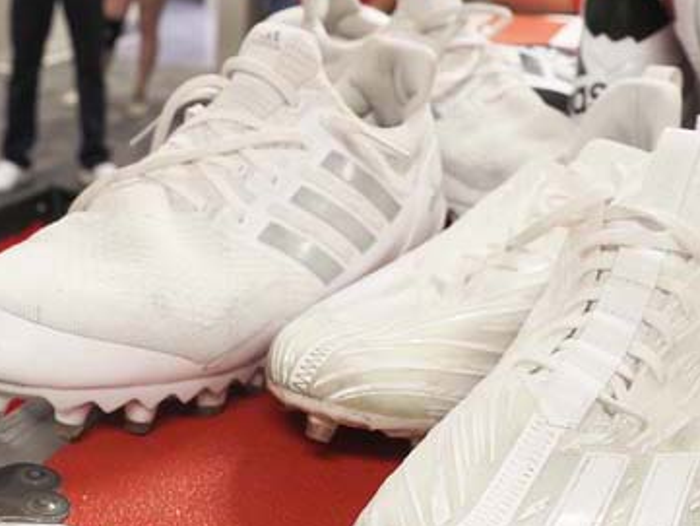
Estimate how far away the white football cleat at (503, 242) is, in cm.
70.1
